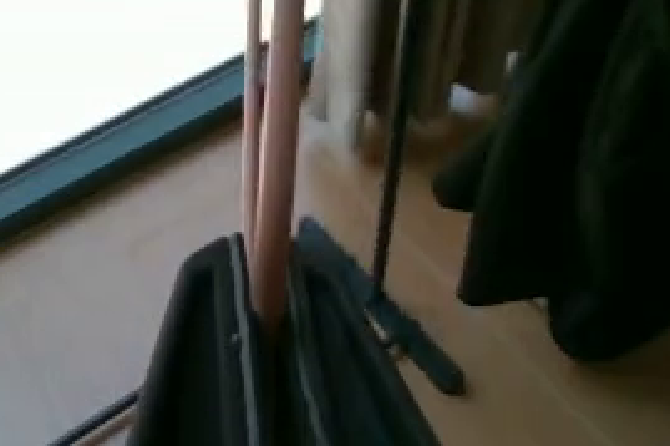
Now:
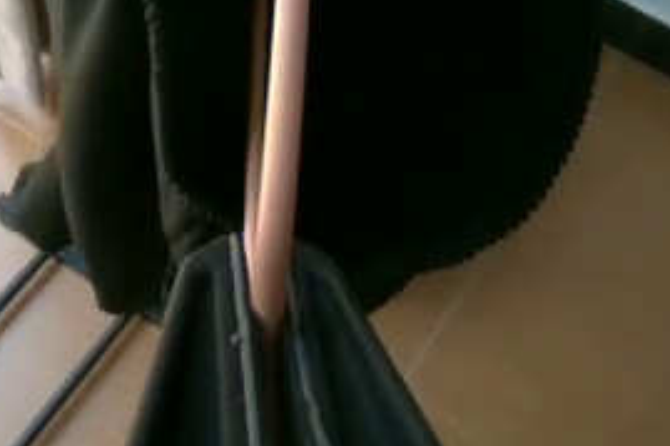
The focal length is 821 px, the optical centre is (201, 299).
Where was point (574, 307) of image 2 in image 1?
out of view
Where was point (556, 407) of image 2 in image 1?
out of view
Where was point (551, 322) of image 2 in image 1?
out of view
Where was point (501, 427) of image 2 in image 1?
out of view
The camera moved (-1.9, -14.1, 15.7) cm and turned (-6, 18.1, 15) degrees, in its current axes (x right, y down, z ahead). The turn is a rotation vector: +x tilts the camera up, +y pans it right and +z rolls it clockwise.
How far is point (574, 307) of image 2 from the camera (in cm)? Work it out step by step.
In image 1: out of view, so can't triangulate
Depth by eye ≈ 141.7 cm
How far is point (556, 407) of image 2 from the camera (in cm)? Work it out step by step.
In image 1: out of view, so can't triangulate
Depth by eye ≈ 133.5 cm
